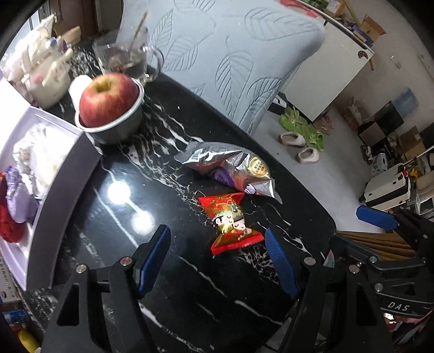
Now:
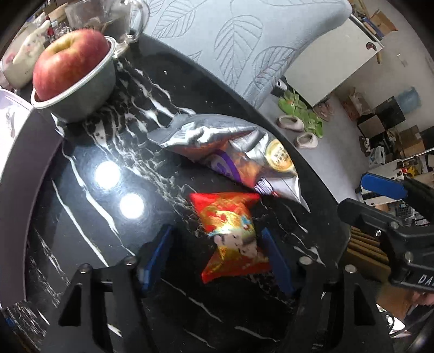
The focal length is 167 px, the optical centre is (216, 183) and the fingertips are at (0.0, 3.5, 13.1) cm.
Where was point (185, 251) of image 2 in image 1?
[197, 236]
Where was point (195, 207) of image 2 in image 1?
[204, 205]
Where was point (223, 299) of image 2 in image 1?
[225, 274]
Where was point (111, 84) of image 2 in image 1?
[140, 118]
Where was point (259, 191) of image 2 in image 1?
[247, 192]
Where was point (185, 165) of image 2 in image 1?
[197, 177]
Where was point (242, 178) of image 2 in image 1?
[235, 184]
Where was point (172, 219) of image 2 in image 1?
[189, 214]
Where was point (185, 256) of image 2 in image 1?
[197, 239]
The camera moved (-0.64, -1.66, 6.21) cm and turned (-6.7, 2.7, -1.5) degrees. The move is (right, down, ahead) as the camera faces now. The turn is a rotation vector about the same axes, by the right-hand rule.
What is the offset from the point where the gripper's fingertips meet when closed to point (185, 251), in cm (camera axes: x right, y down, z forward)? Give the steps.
In image 1: (197, 236)
Lens distortion: small
Corrected for the turn = (197, 236) rotated by (6.7, -2.7, 1.5) degrees = (189, 215)
Shift in y = 215 - 251 = -36 px
Pixels from centre = 215 - 183 = 32 px
Depth = (focal length * move down - pixels from centre * move ahead) / shift = (167 * (-1.66) - 32 * 6.21) / (-36) = (-277.22 - 198.72) / (-36) = -475.94 / (-36) = 13.2 cm
Right of the camera: about -2.6 cm
Down from the camera: about 5.8 cm
From the fingertips = (right, down, depth) - fingertips = (-2.6, 5.8, 13.2) - (0.0, 3.5, 13.1) = (-2.6, 2.3, 0.1) cm
Between the fingers? no
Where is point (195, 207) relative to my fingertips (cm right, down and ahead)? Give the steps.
In image 1: (204, 205)
Lens distortion: small
Corrected for the turn = (204, 205) rotated by (6.7, -2.7, 1.5) degrees = (196, 185)
Shift in y = 185 - 207 = -22 px
Pixels from centre = 185 - 183 = 2 px
Depth = (focal length * move down - pixels from centre * move ahead) / shift = (167 * (-1.66) - 2 * 6.21) / (-22) = (-277.22 - 12.42) / (-22) = -289.64 / (-22) = 13.2 cm
Right of the camera = (x - centre x) * depth / focal length = (195 - 216) * 13.2 / 167 = -1.7 cm
Down from the camera = (y - centre y) * depth / focal length = (207 - 183) * 13.2 / 167 = 1.9 cm
From the fingertips = (right, down, depth) - fingertips = (-1.7, 1.9, 13.2) - (0.0, 3.5, 13.1) = (-1.7, -1.6, 0.1) cm
Between the fingers? maybe
